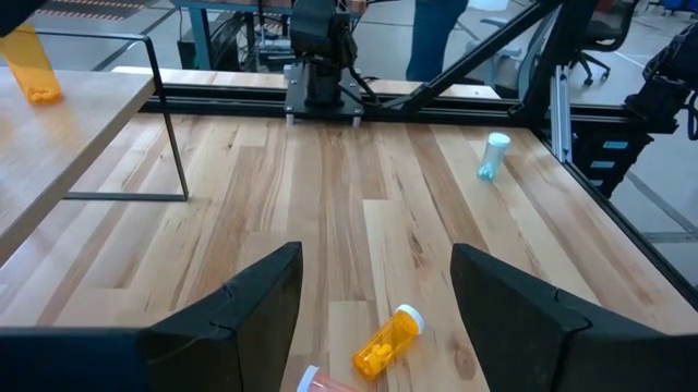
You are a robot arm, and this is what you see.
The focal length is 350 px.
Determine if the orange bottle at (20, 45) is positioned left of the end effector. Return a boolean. True
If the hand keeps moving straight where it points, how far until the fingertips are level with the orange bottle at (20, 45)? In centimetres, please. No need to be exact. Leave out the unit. 17
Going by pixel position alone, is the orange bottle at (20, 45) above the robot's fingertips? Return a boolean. True
